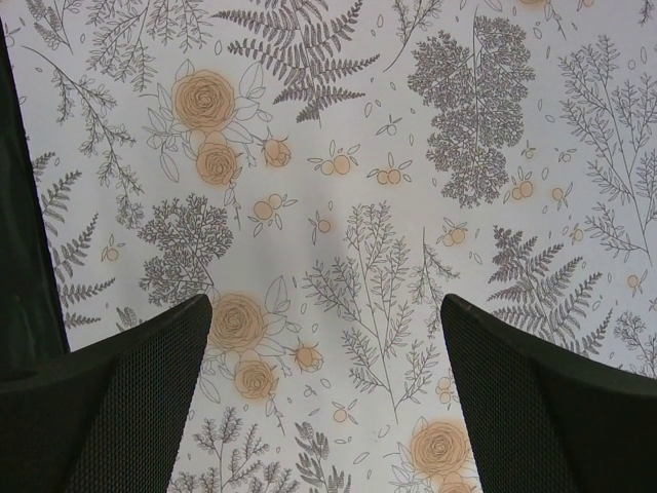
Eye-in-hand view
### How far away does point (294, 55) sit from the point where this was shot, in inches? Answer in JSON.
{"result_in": 10.4}

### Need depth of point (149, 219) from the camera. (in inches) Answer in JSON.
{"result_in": 10.3}

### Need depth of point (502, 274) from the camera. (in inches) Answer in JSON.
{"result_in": 11.3}

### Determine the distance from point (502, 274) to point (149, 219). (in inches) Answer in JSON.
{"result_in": 9.6}

